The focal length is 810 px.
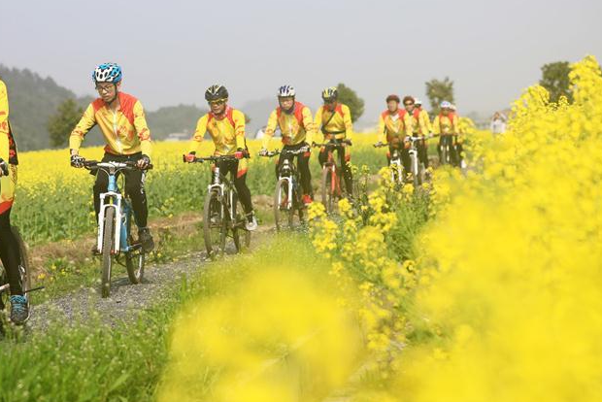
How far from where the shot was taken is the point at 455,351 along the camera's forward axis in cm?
468

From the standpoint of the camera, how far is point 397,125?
1875 cm

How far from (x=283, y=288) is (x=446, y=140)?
19076 millimetres

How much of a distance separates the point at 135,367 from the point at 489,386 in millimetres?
2066

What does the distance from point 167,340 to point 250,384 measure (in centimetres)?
70

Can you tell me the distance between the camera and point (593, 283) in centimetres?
396

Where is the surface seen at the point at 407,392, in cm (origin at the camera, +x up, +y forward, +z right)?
(-128, 550, 71)

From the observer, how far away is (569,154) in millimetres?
4488

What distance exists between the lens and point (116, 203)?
9029 mm

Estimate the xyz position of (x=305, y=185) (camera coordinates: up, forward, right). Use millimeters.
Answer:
(268, 14396, 75)

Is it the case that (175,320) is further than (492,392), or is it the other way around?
(175,320)

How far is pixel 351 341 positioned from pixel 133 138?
12.7 ft

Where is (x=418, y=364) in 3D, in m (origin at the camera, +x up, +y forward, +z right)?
(-1.06, 5.34, 0.76)

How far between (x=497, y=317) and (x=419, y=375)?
1175 mm

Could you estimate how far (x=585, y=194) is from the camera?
4197mm

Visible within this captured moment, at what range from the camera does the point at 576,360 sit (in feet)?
11.9

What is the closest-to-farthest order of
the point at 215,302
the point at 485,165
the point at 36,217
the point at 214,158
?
the point at 485,165, the point at 215,302, the point at 214,158, the point at 36,217

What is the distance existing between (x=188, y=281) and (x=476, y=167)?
3287 millimetres

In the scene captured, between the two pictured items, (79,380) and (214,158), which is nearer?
(79,380)

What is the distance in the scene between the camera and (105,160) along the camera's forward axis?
9.18 m

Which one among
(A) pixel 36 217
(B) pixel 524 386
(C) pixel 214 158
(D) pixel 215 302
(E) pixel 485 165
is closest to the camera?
(B) pixel 524 386

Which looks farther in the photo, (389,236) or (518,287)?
(389,236)

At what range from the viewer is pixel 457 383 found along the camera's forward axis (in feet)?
14.5
